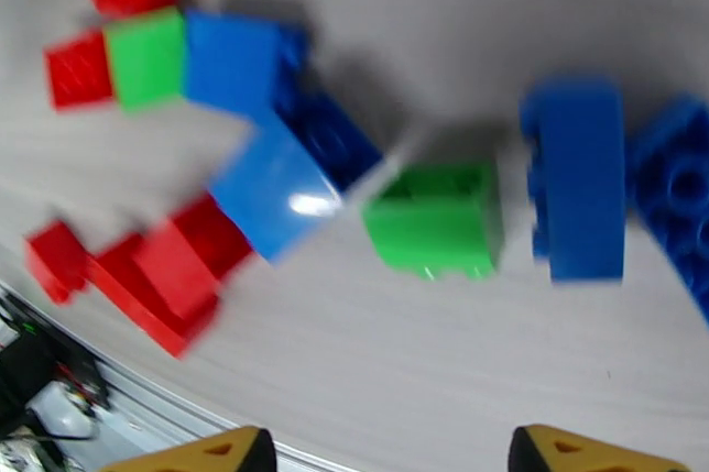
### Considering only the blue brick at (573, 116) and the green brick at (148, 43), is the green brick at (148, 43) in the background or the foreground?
The background.

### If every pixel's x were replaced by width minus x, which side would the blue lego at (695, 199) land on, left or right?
Left.

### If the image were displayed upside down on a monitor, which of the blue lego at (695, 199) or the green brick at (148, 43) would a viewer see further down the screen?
The green brick.

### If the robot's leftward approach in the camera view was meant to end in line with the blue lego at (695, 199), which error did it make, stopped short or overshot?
Overshot.

